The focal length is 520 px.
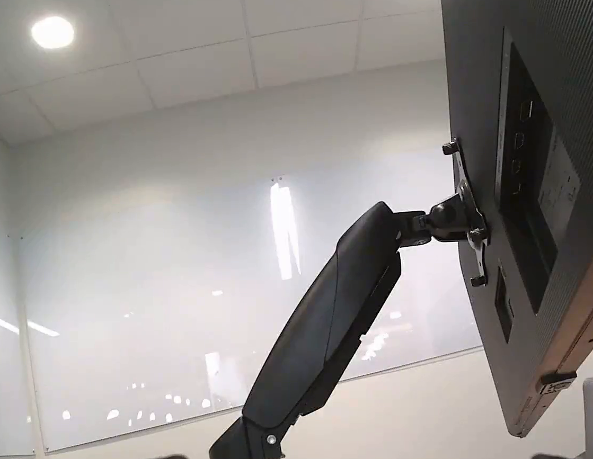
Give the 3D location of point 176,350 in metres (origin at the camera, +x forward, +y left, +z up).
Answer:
(2.678, 0.638, -0.608)

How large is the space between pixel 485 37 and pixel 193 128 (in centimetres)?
299.5

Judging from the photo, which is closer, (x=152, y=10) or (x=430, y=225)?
(x=430, y=225)

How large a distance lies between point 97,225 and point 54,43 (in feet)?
3.127

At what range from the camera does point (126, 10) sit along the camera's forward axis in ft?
8.309

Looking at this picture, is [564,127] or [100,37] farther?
[100,37]

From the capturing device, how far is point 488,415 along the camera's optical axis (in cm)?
248.2

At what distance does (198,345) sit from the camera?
2.683 m

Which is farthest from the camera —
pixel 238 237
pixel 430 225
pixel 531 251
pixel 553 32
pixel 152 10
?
pixel 238 237

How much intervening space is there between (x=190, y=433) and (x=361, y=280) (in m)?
2.342

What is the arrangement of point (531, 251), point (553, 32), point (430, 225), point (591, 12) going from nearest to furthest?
point (591, 12) → point (553, 32) → point (531, 251) → point (430, 225)

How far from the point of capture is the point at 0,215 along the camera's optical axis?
286.7cm

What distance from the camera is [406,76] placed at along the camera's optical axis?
10.725ft

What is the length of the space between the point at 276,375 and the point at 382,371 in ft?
7.520

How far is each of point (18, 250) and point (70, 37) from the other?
1.178 metres

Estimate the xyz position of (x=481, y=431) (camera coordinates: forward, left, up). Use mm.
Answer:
(2453, -949, -1018)

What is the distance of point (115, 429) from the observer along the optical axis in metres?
2.530

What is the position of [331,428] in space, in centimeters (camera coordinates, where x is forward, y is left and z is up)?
(250.2, -16.2, -98.9)

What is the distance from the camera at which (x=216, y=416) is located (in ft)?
8.317

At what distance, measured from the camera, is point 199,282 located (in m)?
2.816

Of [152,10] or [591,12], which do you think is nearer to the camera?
[591,12]

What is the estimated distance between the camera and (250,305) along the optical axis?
9.044ft

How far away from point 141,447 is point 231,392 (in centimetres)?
52.6
